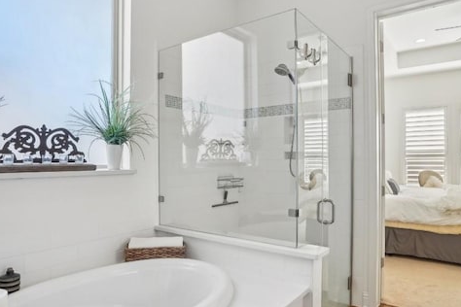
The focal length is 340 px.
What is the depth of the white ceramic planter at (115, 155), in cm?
220.7
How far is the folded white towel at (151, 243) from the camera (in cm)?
225.0
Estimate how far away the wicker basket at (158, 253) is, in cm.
218.0
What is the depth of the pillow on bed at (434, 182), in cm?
616.4
